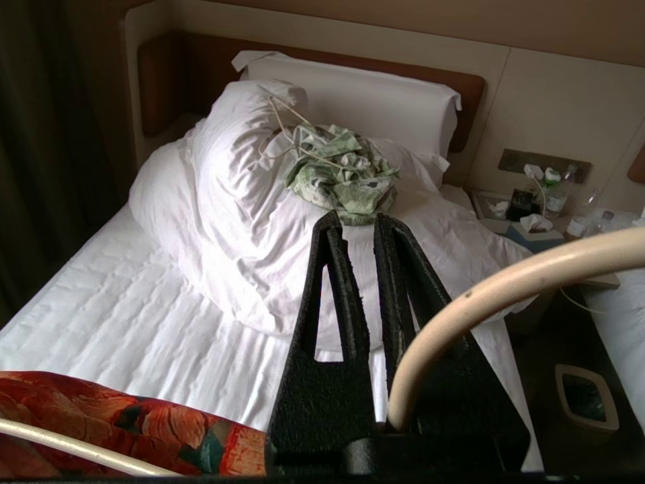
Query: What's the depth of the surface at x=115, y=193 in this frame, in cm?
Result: 216.9 cm from the camera.
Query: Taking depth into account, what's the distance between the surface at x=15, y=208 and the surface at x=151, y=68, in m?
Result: It comes to 0.807 m.
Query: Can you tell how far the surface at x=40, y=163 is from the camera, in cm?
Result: Approximately 176.0 cm.
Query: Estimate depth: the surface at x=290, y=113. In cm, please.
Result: That's 110.3 cm.
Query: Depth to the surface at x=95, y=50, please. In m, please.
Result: 1.765 m from the camera.
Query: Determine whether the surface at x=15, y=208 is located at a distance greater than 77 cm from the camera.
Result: yep
